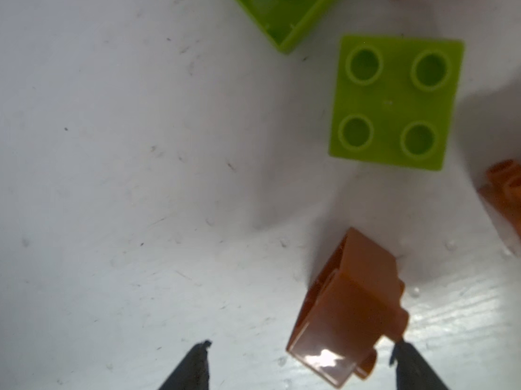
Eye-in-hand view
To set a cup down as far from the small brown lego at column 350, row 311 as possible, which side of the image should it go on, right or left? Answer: left
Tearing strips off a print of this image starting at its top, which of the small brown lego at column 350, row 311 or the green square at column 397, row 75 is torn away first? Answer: the green square
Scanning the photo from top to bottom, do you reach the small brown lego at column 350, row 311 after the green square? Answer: yes
